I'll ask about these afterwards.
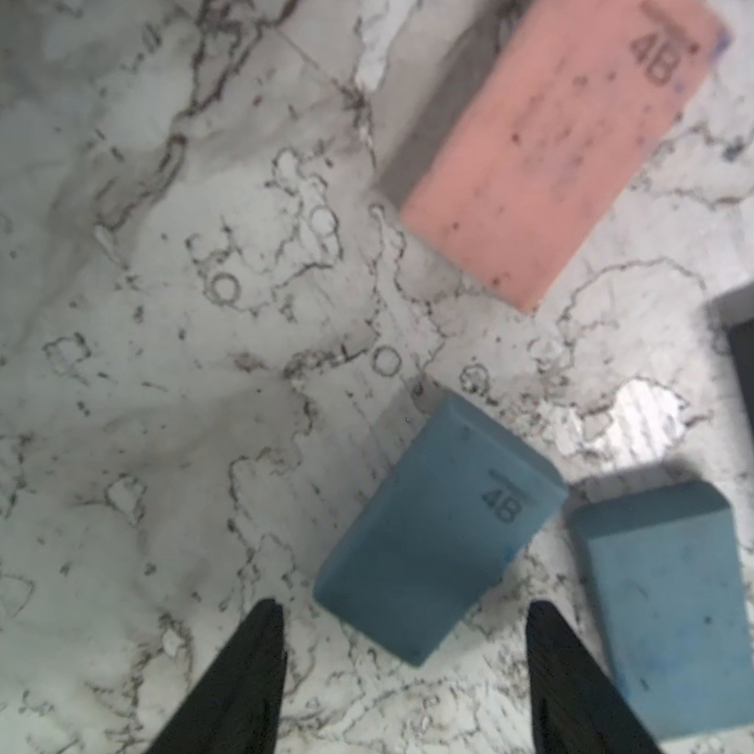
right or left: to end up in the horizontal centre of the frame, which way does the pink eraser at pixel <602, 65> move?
Left
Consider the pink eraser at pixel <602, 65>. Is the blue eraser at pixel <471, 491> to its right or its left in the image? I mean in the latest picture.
Left
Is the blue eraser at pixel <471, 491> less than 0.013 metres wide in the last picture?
No
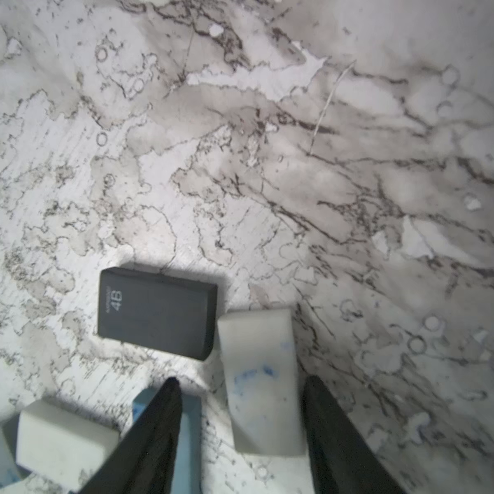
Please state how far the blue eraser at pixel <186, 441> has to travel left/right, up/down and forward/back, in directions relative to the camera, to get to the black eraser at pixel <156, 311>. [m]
0.011 metres left, 0.045 metres up and 0.000 metres forward
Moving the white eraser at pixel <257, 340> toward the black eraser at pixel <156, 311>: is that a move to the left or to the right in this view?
Left
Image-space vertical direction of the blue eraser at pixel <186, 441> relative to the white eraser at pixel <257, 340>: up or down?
Down
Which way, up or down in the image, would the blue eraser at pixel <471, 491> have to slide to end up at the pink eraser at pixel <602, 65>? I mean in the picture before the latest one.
Up
